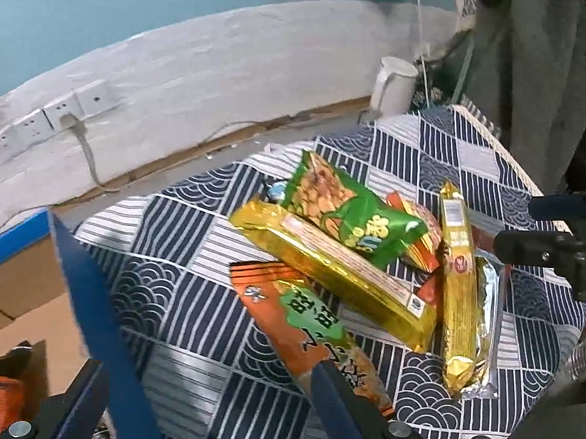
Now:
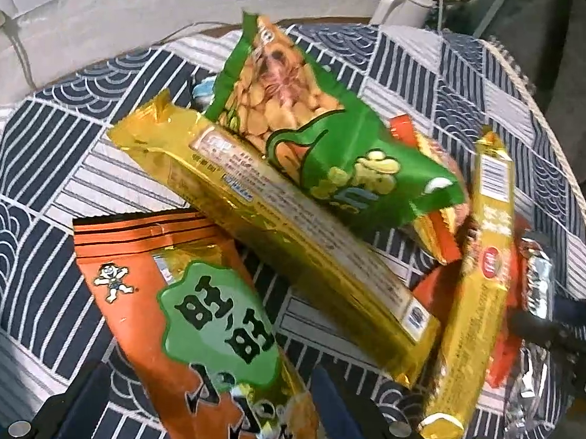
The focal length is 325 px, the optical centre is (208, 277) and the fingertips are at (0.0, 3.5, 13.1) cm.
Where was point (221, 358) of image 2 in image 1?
[314, 326]
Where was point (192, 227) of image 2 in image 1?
[284, 270]
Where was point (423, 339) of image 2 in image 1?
[423, 315]
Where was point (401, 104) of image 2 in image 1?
[395, 180]
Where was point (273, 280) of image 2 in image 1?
[331, 297]
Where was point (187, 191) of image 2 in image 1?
[278, 250]
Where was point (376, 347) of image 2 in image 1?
[396, 328]
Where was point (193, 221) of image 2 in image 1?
[284, 267]
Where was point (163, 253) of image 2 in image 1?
[275, 281]
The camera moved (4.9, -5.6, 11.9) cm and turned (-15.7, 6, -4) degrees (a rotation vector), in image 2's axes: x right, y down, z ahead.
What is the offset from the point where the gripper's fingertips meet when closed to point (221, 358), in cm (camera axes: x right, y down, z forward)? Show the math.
Match in image 1: (314, 326)
Lens distortion: small
With the camera's turn undone = (314, 326) rotated by (15.7, -6, 4) degrees = (276, 242)
Disparity in y = 242 − 358 = -116 px
Pixels from centre = 242 − 277 = -35 px
Depth = (focal length × move down − pixels from centre × move ahead) ÷ disparity = (325 × (-5.6) − (-35) × 11.9) ÷ (-116) = (-1820 − (-416.5)) ÷ (-116) = -1403.5 ÷ (-116) = 12.1 cm
Right of the camera = (x − centre x) × depth ÷ focal length = (221 − 208) × 12.1 ÷ 325 = 0.5 cm
Down from the camera = (y − centre y) × depth ÷ focal length = (358 − 277) × 12.1 ÷ 325 = 3.0 cm
Offset = (right, down, depth) − fingertips = (0.5, 3.0, 12.1) − (0.0, 3.5, 13.1) = (0.5, -0.5, -1.0) cm
If I closed now, would that point be between the fingertips? yes
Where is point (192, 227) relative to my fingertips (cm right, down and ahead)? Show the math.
Match in image 1: (284, 270)
Lens distortion: small
With the camera's turn undone = (284, 270) rotated by (15.7, -6, 4) degrees = (255, 183)
Disparity in x = 255 − 192 = 63 px
Pixels from centre = 255 − 208 = 47 px
Depth = (focal length × move right − pixels from centre × move ahead) ÷ disparity = (325 × 4.9 − 47 × 11.9) ÷ 63 = (1592.5 − 559.3) ÷ 63 = 1033.2 ÷ 63 = 16.4 cm
Right of the camera = (x − centre x) × depth ÷ focal length = (192 − 208) × 16.4 ÷ 325 = -0.8 cm
Down from the camera = (y − centre y) × depth ÷ focal length = (227 − 277) × 16.4 ÷ 325 = -2.5 cm
Offset = (right, down, depth) − fingertips = (-0.8, -2.5, 16.4) − (0.0, 3.5, 13.1) = (-0.8, -6.0, 3.3) cm
If I closed now, would that point be between the fingertips? no
